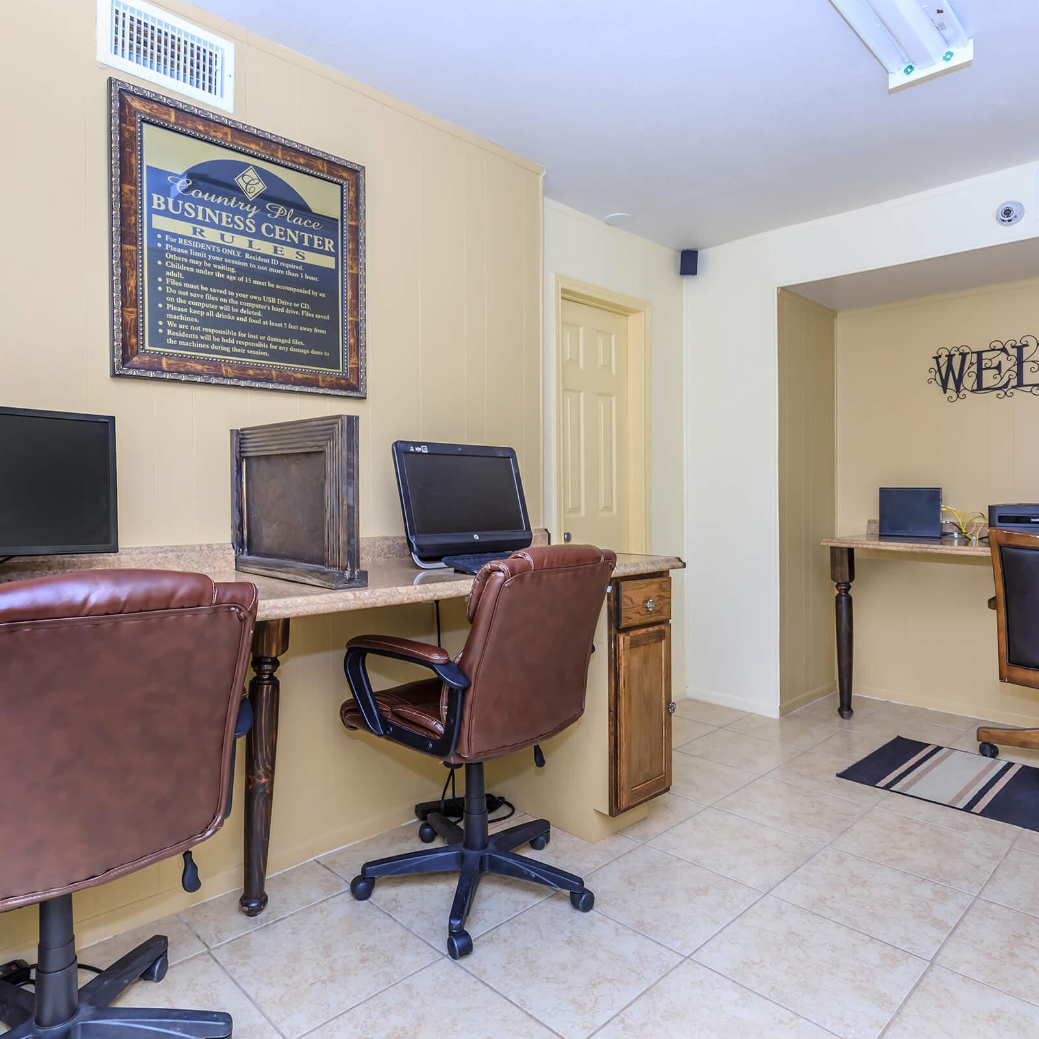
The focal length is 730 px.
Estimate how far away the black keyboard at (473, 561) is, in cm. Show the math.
Endpoints: (443, 559), (511, 554)
Physical span ≈ 20.5 cm
Span in the image = sqrt((511 - 443)^2 + (559 - 554)^2) = 68 px
Depth = focal length * physical span / span in the image = 730 * 20.5 / 68 = 220.1 cm
